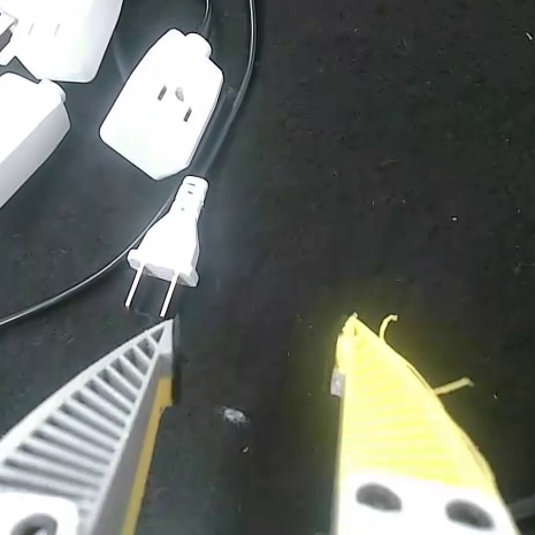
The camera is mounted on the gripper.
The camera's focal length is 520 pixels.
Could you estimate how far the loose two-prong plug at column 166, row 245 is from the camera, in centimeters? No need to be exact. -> 18cm
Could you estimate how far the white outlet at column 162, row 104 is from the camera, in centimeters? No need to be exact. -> 18cm
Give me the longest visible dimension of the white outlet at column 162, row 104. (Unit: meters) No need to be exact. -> 0.06m
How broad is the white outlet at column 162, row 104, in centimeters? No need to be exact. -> 3cm
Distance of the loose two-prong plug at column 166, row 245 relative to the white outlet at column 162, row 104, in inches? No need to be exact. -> 2in
